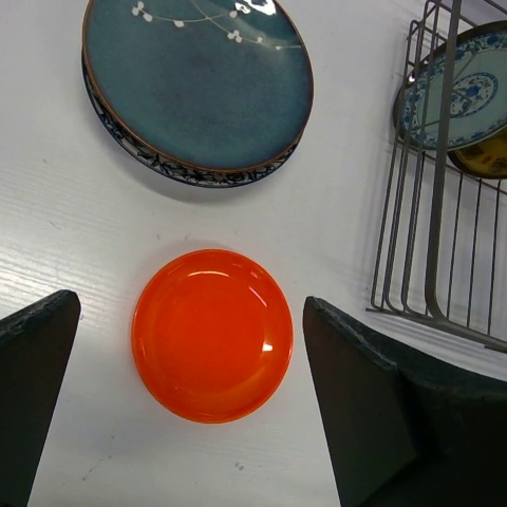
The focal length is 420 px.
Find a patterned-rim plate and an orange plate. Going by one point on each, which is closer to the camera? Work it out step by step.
Patterned-rim plate: at (499, 55), depth ≈ 41.9 cm
Orange plate: at (212, 333), depth ≈ 37.0 cm
Depths: 37.0 < 41.9
Answer: orange plate
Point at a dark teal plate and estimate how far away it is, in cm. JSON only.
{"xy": [206, 79], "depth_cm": 37.8}
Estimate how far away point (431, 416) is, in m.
0.064
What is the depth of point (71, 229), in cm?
35.1
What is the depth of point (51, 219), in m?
0.347
